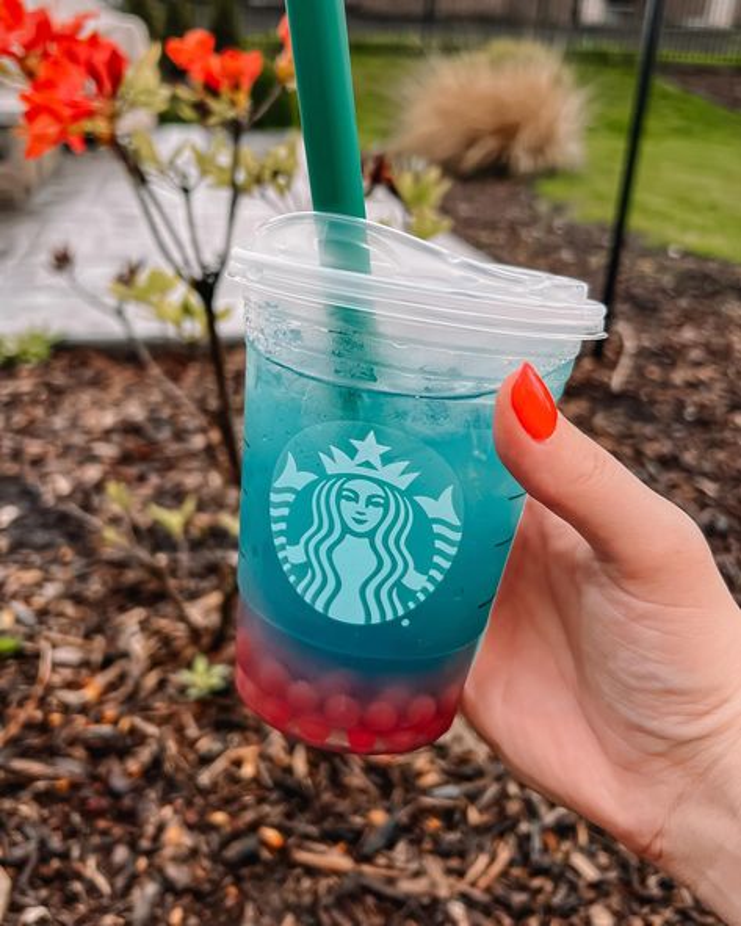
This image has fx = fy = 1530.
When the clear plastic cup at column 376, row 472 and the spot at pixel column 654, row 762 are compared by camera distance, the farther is the spot at pixel column 654, row 762.
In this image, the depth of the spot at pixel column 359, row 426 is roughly 39 cm.
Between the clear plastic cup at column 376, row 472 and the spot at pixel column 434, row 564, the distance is 3 cm.
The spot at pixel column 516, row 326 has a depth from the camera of 39 cm.
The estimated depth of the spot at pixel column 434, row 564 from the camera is 40 cm.
